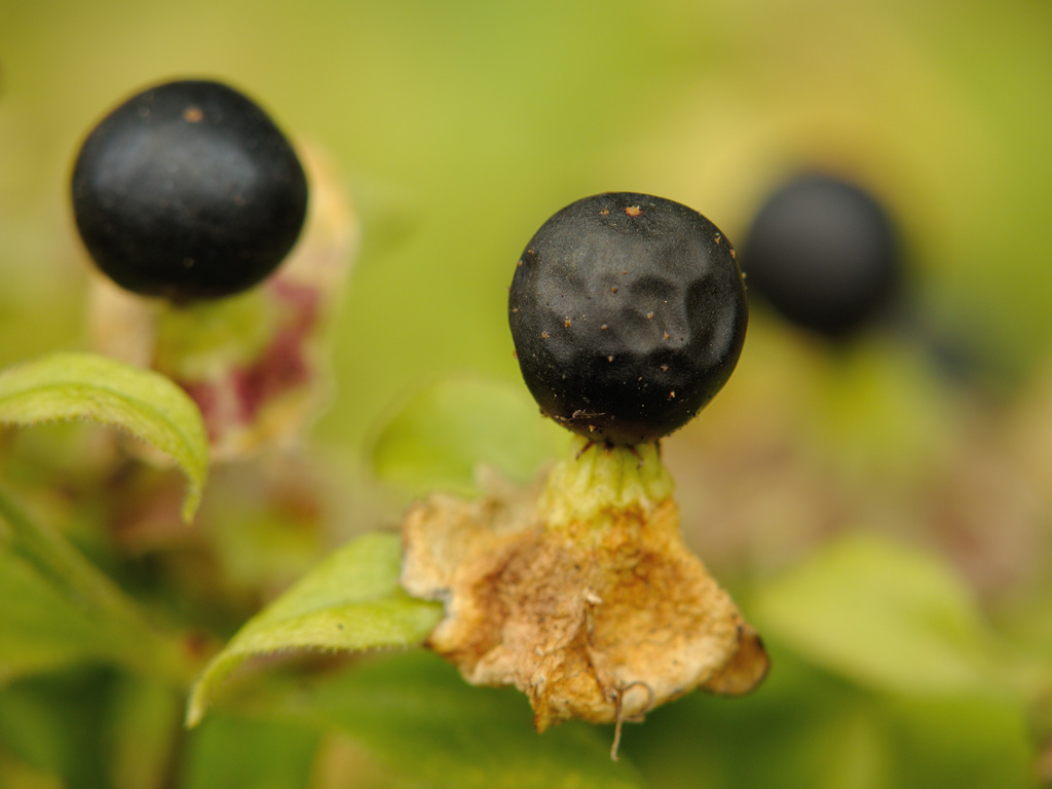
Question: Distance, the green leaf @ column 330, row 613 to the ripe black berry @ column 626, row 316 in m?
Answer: I get 0.014 metres.

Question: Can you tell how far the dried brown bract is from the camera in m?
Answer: It's roughly 0.054 metres from the lens.

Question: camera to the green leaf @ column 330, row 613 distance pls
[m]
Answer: Roughly 0.054 metres from the viewpoint.

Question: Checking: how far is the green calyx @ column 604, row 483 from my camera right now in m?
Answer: That's 0.055 metres.

